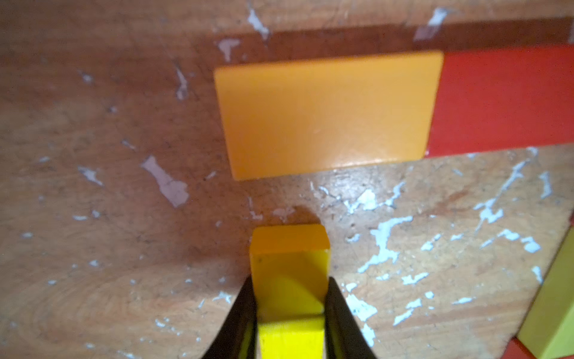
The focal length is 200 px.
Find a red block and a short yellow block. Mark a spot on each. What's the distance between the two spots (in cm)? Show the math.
Red block: at (505, 105), depth ~ 6.2 cm
Short yellow block: at (290, 251), depth ~ 7.1 cm
Offset across the image ~ 8.0 cm
Depth offset = 7.1 - 6.2 = 0.9 cm
Total distance = sqrt(offset across the image**2 + depth offset**2) = sqrt(8.0**2 + 0.9**2) = 8.1 cm
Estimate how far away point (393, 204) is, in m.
0.087
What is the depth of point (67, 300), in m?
0.086
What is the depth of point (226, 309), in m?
0.099
